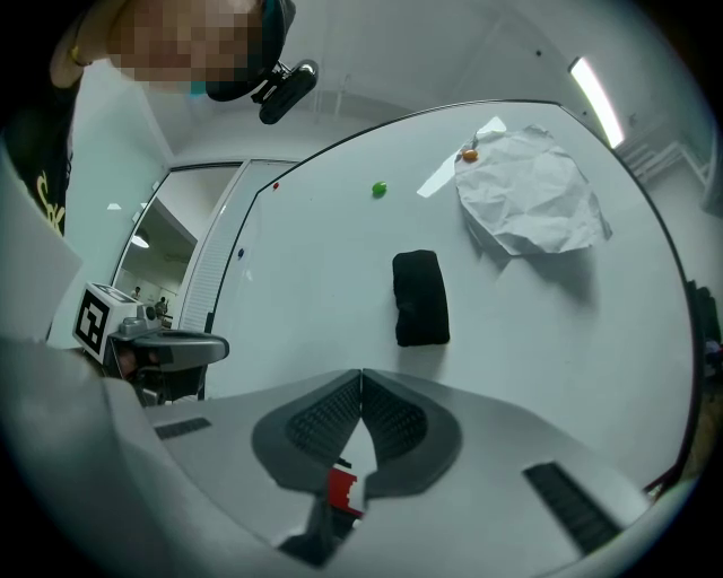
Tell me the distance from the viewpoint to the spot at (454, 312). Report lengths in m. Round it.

0.19

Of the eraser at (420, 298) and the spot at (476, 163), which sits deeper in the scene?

spot at (476, 163)

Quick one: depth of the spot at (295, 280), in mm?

333

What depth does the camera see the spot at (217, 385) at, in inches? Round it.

15

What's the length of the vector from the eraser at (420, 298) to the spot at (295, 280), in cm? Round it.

26

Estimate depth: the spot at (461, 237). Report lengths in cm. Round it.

21

